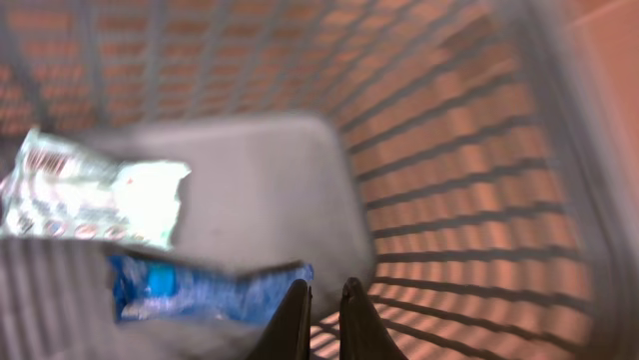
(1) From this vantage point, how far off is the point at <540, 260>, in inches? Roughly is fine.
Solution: 10 in.
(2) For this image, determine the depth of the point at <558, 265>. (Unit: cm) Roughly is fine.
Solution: 25 cm.
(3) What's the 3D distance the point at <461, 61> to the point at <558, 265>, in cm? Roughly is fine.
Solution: 18 cm.
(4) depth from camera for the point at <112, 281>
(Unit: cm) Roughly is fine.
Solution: 27 cm.
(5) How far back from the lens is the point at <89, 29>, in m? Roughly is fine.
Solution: 0.18 m.
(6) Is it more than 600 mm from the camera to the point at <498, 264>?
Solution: Nope.
